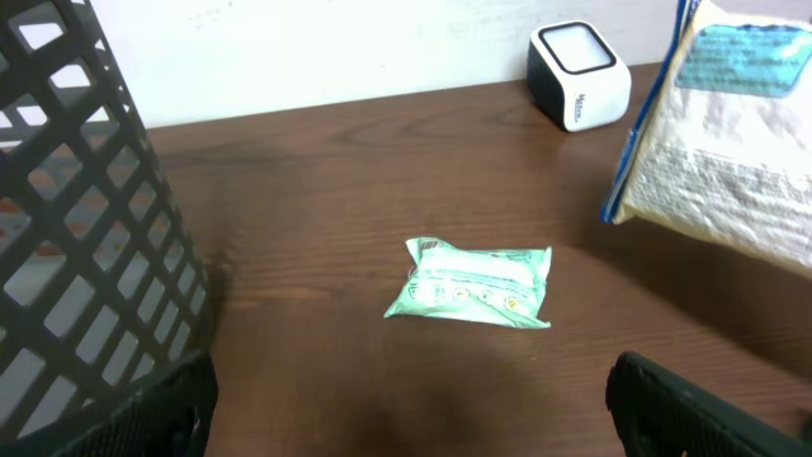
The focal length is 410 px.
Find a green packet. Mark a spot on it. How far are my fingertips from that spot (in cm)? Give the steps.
Where the fingertips would meet: at (405, 375), depth ≈ 9.5 cm
Green packet: at (480, 286), depth ≈ 31.6 cm
Ahead = object depth − fingertip depth = 31.6 − 9.5 = 22.1 cm
Right of the fingertips ≈ 5.5 cm
Down from the fingertips ≈ 1.0 cm
Total distance = √(ahead² + right² + down²) = √(22.1² + 5.5² + 1.0²) = 22.8 cm
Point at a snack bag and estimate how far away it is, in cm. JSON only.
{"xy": [714, 177], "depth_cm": 21.3}
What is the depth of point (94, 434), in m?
0.063
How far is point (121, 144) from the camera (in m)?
0.207
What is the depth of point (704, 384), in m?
0.269
